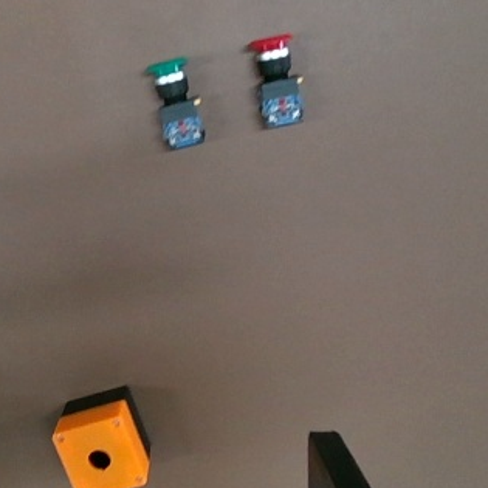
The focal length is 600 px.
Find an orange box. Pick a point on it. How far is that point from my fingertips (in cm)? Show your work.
Where the fingertips would meet: pixel (133, 443), depth ~ 16.4 cm
Orange box: pixel (98, 439), depth ~ 58.5 cm
Ahead = object depth - fingertip depth = 58.5 - 16.4 = 42.1 cm
Right of the fingertips ~ -6.2 cm
Down from the fingertips ~ 14.9 cm
Straight-line distance = sqrt(ahead**2 + right**2 + down**2) = sqrt(42.1**2 + (-6.2)**2 + 14.9**2) = 45.1 cm
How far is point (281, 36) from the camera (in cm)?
52.7
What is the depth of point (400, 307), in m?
0.600
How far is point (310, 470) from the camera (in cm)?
18.7
